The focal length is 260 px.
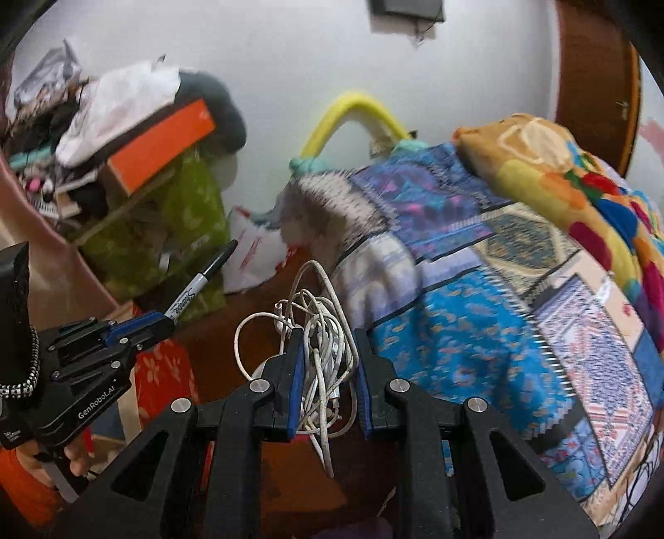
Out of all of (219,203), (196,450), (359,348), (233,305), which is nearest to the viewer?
(196,450)

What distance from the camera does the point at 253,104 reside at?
2.729 ft

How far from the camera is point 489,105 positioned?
122.6 centimetres

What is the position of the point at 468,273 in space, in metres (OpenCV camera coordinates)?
(0.209, -0.001, 0.328)

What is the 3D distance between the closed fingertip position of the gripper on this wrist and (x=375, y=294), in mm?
242

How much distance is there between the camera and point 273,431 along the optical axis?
6.4 centimetres

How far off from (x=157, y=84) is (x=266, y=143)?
60.9 centimetres

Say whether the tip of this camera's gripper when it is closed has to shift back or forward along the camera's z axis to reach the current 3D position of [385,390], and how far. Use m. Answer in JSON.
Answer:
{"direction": "back", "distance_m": 0.054}

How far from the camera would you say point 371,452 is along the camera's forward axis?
557 mm

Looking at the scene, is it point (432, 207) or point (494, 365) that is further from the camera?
point (432, 207)

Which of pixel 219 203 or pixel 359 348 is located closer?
pixel 359 348

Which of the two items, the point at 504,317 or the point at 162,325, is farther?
the point at 504,317

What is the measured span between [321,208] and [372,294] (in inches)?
7.17

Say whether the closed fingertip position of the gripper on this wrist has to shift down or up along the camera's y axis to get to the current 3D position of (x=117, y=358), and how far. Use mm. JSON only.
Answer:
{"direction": "down", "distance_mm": 19}

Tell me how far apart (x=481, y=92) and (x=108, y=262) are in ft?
6.952

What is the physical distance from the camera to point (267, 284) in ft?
3.296

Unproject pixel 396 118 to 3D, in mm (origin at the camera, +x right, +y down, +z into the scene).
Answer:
(374, -809, 1110)

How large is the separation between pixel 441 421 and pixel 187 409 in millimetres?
77

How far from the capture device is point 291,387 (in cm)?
8.0

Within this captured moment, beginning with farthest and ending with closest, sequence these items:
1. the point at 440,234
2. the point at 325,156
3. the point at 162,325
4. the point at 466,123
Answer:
the point at 466,123 → the point at 325,156 → the point at 440,234 → the point at 162,325

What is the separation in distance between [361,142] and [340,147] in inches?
4.82

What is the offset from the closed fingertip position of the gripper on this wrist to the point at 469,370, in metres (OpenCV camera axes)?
(0.182, 0.084, 0.140)

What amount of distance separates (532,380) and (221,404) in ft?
1.061

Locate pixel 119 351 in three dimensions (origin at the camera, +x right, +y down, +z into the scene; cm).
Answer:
(-13.6, 5.1, 12.4)

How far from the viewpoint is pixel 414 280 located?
336mm

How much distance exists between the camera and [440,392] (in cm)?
27.9

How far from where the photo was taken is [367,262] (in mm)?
362
